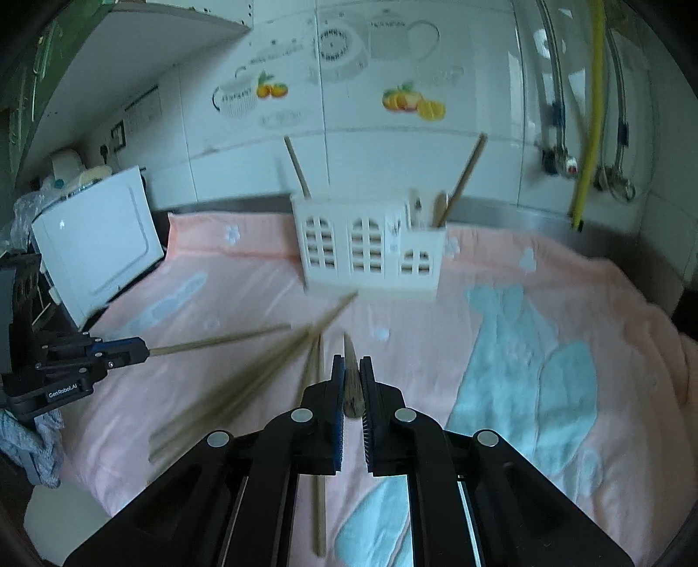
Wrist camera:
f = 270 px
the white utensil holder at (364, 249) long side = 18.7 centimeters
range to the white utensil holder at (364, 249) = 32.7 centimeters
